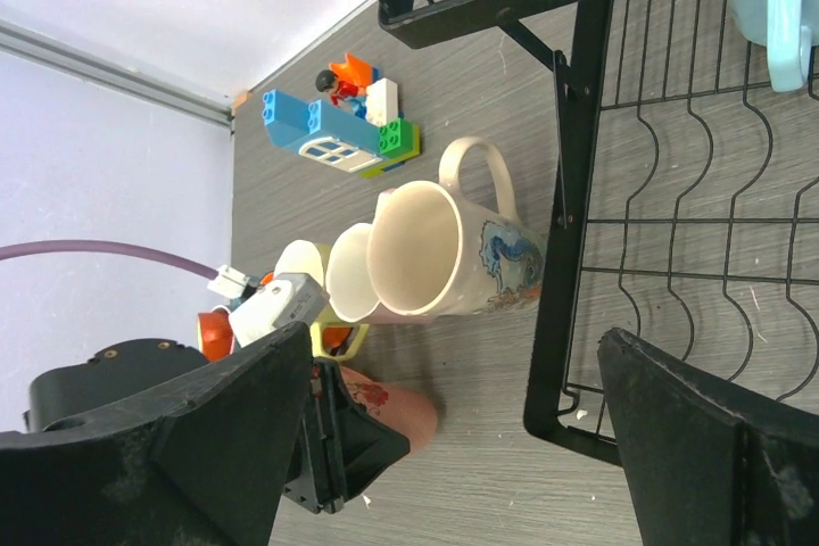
Q1. For someone facing the lens head-on, which arm, left or right, could reach the light blue cup at [789, 25] without crossing their body?
A1. Left

Q2. Suppose the robot wants the dish rack at [749, 243] to leave its view as fast as possible. Should it rotate the camera right or left?
A2. Left

